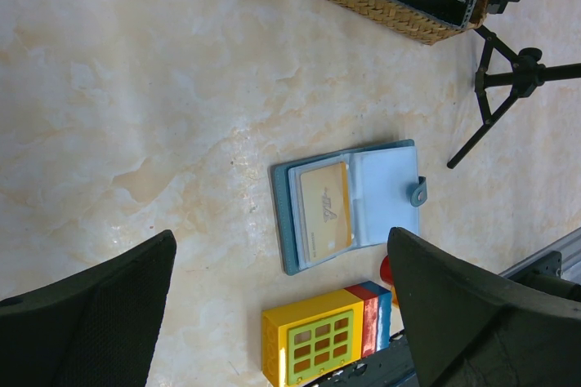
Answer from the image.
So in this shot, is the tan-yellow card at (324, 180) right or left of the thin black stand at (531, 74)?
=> left
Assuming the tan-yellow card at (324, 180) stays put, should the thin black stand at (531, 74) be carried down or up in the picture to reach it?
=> down
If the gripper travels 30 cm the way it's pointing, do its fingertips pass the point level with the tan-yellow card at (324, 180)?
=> Yes
